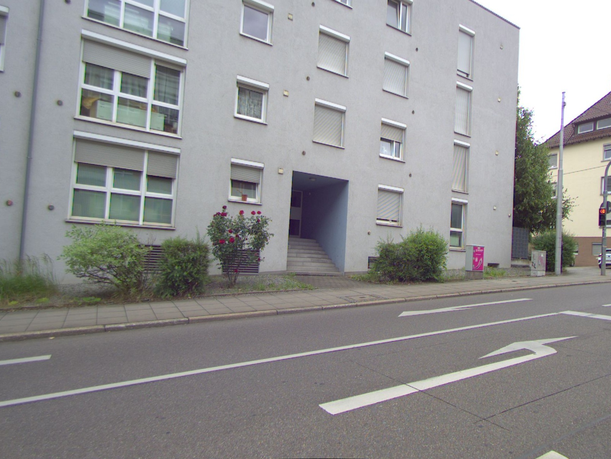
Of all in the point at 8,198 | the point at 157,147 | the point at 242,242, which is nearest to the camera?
the point at 8,198

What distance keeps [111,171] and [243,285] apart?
508 cm

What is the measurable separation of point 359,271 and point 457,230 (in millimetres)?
6620

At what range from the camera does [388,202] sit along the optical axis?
16110 millimetres

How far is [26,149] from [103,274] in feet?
11.9

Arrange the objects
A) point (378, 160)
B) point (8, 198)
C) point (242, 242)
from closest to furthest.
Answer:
1. point (8, 198)
2. point (242, 242)
3. point (378, 160)

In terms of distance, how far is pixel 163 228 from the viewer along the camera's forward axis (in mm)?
11790

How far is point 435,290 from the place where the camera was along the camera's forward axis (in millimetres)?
10915

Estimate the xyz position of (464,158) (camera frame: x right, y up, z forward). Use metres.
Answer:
(7.98, 3.37, 18.41)

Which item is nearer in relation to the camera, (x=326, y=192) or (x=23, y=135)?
(x=23, y=135)

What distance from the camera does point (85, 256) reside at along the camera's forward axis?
8.54 meters

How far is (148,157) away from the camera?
1173 centimetres

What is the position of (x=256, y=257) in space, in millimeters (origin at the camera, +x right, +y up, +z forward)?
(-1374, -761, 10752)

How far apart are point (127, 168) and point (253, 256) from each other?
4.69m

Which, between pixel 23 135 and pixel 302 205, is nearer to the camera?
pixel 23 135

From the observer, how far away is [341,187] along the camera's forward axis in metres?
15.2

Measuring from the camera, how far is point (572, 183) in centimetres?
3487

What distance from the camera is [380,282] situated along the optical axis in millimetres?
12222

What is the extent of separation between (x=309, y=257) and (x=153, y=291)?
7.04 meters

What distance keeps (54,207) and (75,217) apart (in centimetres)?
56

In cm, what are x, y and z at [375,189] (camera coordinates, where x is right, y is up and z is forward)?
(293, 160, 1562)

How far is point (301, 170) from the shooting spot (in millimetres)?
14241

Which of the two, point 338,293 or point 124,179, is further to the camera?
point 124,179
